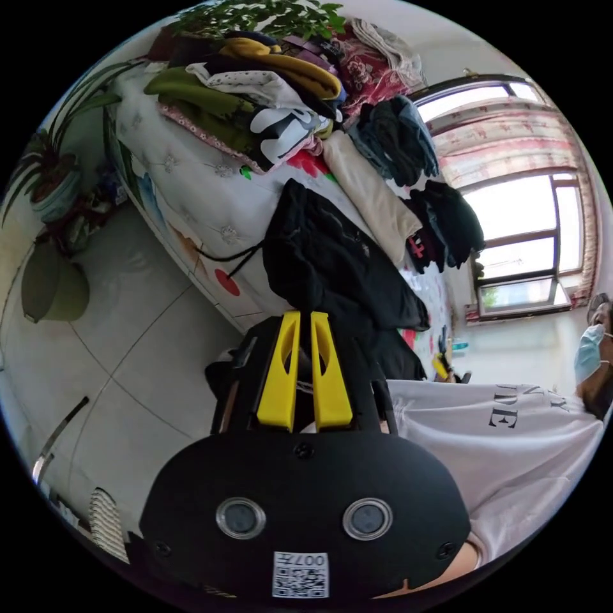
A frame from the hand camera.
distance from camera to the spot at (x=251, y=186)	28.0 cm
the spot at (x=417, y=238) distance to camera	71.4 cm
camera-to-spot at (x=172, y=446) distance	63.9 cm
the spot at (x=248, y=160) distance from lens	23.7 cm
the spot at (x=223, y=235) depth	28.4 cm
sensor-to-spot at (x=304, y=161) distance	38.2 cm
